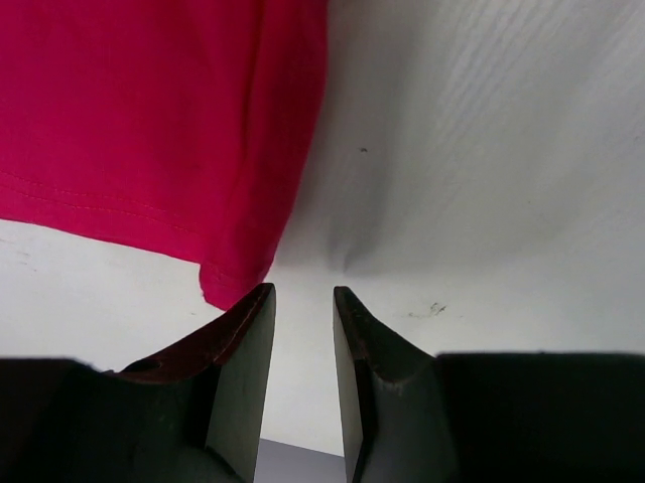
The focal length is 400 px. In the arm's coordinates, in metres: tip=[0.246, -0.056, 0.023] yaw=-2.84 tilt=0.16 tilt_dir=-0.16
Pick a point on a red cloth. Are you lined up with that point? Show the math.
Red cloth: pixel (157, 118)
Where the gripper would land: (309, 268)
Offset right in the picture ≈ -0.039 m
Offset up in the picture ≈ 0.067 m
Picture right, in the arm's axes = (cos(yaw), sin(yaw)) = (cos(-2.84), sin(-2.84)) = (-0.955, -0.297)
Picture up, in the arm's axes = (-sin(yaw), cos(yaw)) = (0.297, -0.955)
Move = offset right × picture right + offset up × picture up = -0.039 × (-0.955, -0.297) + 0.067 × (0.297, -0.955) = (0.057, -0.052) m
Goal = tip + move = (0.246, -0.056) + (0.057, -0.052) = (0.303, -0.108) m
Distance to move = √(0.057² + (-0.052)²) = 0.077 m
Lined up (within 0.02 m)? 0.077 ≥ 0.02, so no
